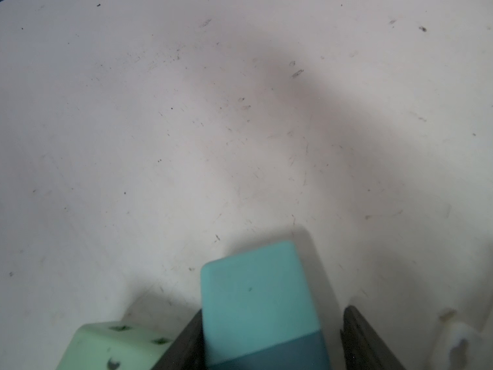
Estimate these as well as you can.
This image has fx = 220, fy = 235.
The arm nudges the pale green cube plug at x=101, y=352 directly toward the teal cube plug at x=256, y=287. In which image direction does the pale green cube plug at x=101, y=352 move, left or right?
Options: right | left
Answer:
right
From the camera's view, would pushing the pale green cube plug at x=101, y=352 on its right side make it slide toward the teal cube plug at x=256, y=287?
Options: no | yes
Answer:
no
